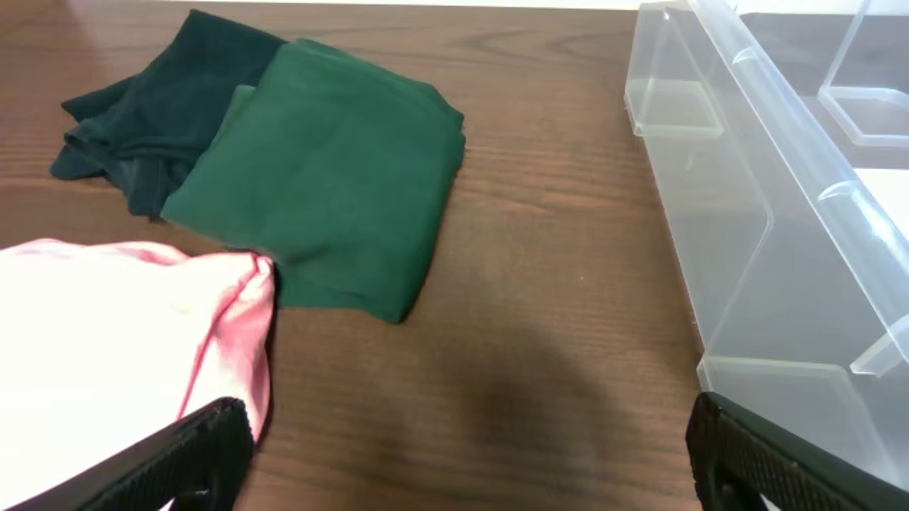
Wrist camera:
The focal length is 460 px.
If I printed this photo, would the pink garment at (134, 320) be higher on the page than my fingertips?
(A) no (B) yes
B

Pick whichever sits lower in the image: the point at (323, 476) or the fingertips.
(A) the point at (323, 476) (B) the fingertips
A

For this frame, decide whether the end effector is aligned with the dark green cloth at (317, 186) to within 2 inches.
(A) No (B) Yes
A

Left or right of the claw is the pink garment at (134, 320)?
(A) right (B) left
B

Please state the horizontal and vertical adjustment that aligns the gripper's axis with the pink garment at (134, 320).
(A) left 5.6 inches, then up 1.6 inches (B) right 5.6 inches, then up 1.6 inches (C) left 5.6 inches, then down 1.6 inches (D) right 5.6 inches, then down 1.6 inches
C

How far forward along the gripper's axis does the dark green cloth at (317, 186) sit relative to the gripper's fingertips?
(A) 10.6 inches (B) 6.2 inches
B

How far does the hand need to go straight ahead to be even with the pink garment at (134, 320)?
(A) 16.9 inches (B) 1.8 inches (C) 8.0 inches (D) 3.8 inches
D

